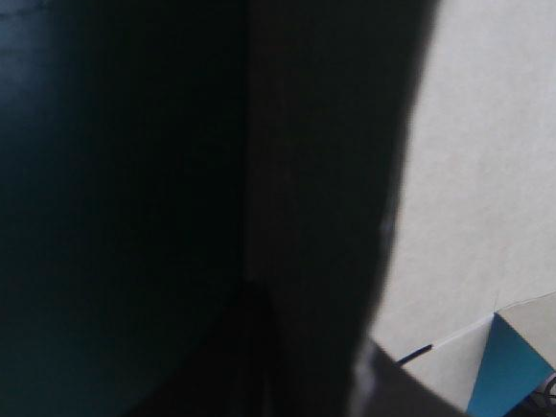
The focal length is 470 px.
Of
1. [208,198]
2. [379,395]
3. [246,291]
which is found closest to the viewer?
[379,395]

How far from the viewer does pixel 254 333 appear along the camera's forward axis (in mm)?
94

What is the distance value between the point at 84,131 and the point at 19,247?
0.031 m

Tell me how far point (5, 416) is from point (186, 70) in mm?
100

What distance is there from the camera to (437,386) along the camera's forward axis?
0.248 m

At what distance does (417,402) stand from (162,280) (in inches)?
3.47

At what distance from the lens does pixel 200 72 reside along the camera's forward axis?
124mm

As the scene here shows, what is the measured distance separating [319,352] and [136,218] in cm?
6.5

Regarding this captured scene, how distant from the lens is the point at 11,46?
0.097 meters

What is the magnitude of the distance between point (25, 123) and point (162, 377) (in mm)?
88

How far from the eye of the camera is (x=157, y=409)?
0.222 feet

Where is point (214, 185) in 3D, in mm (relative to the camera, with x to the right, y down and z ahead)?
(-19, -7, 137)

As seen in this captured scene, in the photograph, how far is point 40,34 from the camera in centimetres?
10.0

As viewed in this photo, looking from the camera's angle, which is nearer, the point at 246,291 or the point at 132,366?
the point at 246,291

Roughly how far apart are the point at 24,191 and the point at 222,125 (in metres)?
0.052

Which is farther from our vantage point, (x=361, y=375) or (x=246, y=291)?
(x=246, y=291)

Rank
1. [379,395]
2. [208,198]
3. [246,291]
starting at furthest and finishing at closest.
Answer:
[208,198], [246,291], [379,395]

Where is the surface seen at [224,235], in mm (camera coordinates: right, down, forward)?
(-16, 8, 146)

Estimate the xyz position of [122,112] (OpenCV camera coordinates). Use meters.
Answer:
(-0.038, -0.023, 0.115)

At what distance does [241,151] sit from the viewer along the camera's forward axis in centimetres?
13.9

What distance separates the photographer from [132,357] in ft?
0.464

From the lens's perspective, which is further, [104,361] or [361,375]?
[104,361]

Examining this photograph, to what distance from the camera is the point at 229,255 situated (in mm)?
150
